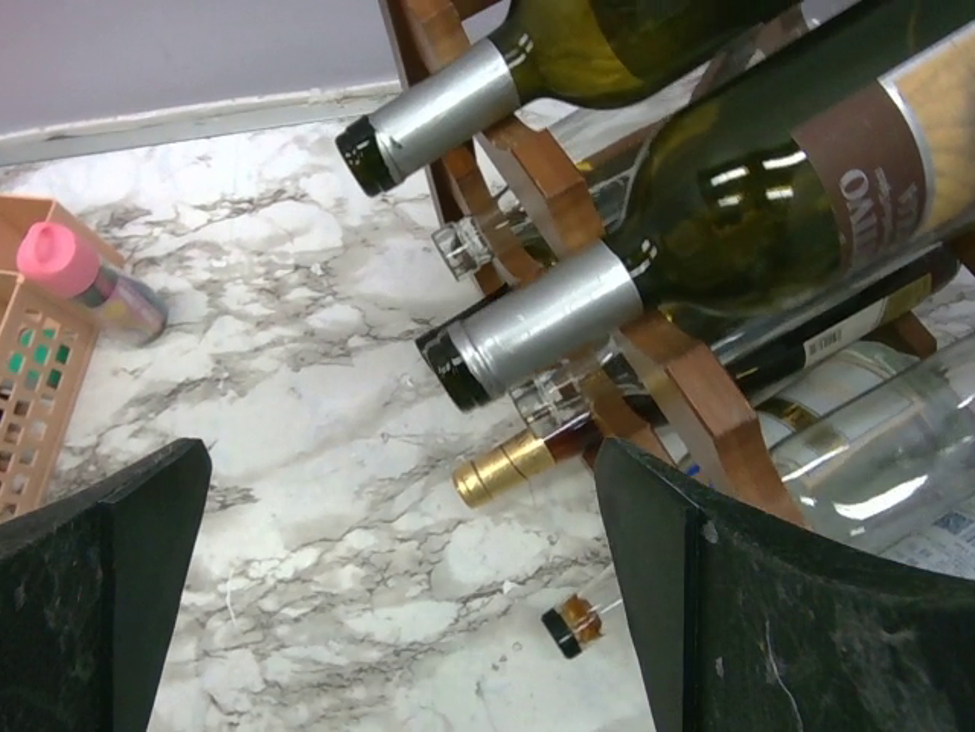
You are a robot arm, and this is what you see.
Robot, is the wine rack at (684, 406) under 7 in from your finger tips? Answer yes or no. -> Yes
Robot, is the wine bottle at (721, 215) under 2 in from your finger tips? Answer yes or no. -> No
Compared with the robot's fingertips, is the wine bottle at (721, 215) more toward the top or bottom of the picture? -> Top
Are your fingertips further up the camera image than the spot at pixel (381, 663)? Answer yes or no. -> Yes
